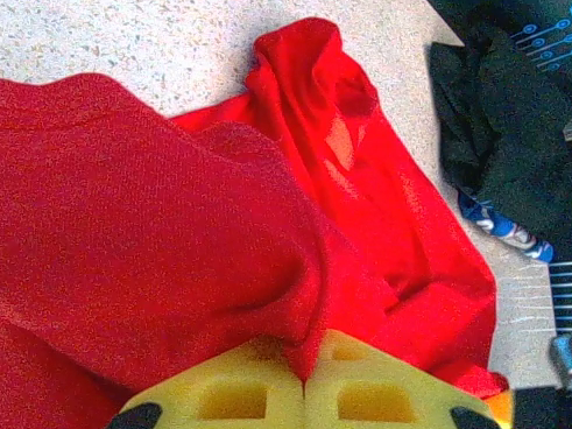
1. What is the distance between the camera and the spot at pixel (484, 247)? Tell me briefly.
In this image, the depth of the spot at pixel (484, 247) is roughly 22.6 inches.
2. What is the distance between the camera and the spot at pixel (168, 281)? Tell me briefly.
In this image, the depth of the spot at pixel (168, 281) is roughly 3.6 inches.
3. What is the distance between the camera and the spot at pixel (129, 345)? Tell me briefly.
In this image, the depth of the spot at pixel (129, 345) is roughly 3.8 inches.
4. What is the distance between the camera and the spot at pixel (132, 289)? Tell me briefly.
In this image, the depth of the spot at pixel (132, 289) is roughly 3.7 inches.
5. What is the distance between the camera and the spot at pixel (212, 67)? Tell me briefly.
In this image, the depth of the spot at pixel (212, 67) is roughly 11.7 inches.
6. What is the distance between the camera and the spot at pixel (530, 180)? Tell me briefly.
In this image, the depth of the spot at pixel (530, 180) is roughly 20.9 inches.
